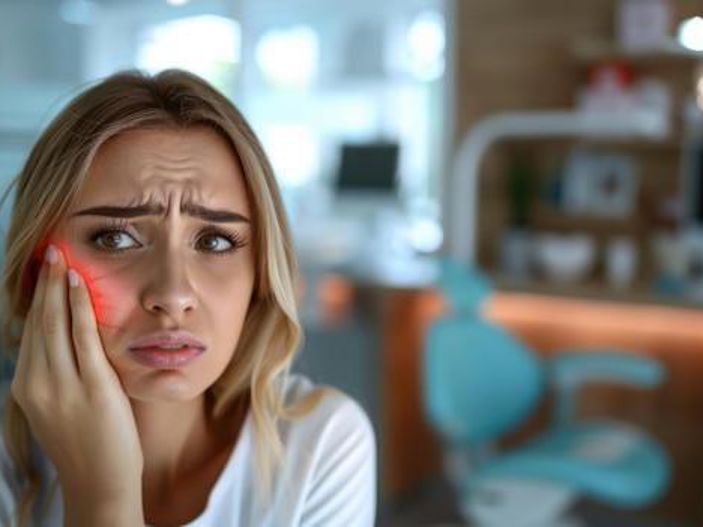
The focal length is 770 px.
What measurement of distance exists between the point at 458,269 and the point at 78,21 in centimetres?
242

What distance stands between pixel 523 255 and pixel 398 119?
6.64ft

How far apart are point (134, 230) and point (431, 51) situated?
4.31 metres

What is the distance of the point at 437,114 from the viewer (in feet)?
16.3

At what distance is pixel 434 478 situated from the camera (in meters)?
3.38

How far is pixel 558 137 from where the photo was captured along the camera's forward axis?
3314mm

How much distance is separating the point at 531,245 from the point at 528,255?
5cm

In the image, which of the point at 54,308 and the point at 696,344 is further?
the point at 696,344

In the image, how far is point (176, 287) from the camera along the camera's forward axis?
0.77 meters

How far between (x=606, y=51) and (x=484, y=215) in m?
0.89

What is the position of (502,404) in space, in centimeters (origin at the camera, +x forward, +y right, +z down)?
(225, 45, 42)

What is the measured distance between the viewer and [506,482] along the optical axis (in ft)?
6.85

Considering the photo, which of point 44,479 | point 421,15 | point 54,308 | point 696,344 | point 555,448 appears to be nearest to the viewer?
point 54,308

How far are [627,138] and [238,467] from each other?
260cm

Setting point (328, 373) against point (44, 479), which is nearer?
point (44, 479)

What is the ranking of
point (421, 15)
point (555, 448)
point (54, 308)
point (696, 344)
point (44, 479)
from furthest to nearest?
point (421, 15), point (696, 344), point (555, 448), point (44, 479), point (54, 308)

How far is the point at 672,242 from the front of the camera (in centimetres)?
292

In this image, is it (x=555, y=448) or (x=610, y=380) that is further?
(x=610, y=380)

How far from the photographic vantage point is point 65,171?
791 millimetres

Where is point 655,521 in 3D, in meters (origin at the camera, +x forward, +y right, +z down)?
(2.99, 1.21, 1.02)

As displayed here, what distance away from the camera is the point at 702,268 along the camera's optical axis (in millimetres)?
2941

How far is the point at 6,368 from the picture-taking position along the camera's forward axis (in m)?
1.09

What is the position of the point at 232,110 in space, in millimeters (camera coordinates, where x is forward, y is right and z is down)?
(876, -135, -174)
